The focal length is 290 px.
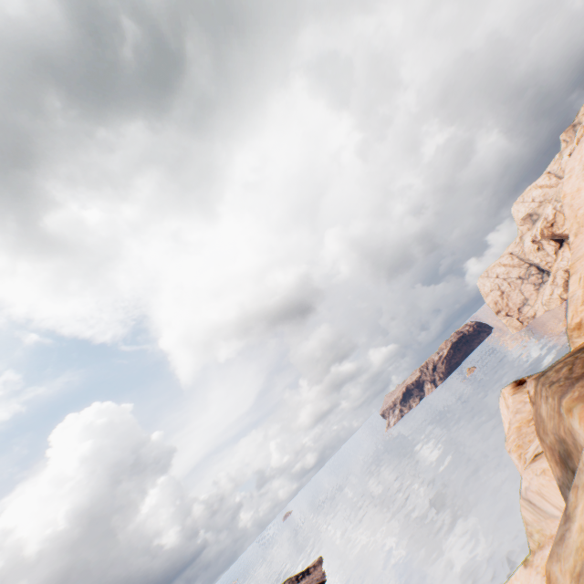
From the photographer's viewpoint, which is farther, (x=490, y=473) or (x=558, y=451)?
(x=490, y=473)

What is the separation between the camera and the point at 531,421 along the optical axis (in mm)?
17812

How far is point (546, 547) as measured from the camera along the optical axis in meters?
10.8

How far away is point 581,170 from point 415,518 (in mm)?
83778

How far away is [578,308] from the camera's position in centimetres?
1287

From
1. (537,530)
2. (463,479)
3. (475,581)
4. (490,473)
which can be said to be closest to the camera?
(537,530)

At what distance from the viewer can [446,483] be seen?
235ft

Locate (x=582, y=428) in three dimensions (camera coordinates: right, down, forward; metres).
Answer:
(6.18, 2.90, 6.21)

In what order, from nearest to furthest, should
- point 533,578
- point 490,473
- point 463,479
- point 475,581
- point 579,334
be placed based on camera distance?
point 533,578
point 579,334
point 475,581
point 490,473
point 463,479

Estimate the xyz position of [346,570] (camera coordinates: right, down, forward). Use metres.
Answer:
(14.62, 75.06, 78.62)

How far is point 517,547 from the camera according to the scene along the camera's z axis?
39.8 metres

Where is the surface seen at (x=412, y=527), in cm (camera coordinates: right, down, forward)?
(2805, 5473, 6775)

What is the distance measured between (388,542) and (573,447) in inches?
3509

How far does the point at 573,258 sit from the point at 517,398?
11568 mm

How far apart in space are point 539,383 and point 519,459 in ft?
39.9

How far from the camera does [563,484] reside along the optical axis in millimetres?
7363

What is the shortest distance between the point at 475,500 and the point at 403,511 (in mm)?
30071

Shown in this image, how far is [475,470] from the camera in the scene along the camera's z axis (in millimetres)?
65188

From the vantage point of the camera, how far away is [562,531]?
5.58 m

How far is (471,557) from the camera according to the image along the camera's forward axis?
45312 millimetres

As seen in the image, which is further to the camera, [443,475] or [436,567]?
[443,475]

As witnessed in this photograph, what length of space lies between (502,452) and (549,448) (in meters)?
72.8

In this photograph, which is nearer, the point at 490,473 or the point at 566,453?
the point at 566,453
